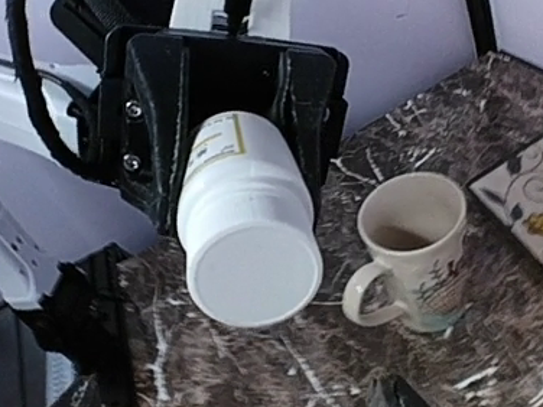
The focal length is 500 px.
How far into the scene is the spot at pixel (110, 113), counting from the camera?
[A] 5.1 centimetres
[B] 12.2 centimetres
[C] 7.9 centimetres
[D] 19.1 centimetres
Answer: D
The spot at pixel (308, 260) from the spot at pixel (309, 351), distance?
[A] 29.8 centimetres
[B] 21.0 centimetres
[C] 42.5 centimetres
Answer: C
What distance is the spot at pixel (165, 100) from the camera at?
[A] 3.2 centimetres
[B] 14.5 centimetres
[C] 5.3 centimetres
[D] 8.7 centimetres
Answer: B
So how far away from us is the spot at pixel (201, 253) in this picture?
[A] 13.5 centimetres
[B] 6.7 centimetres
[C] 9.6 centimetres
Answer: C
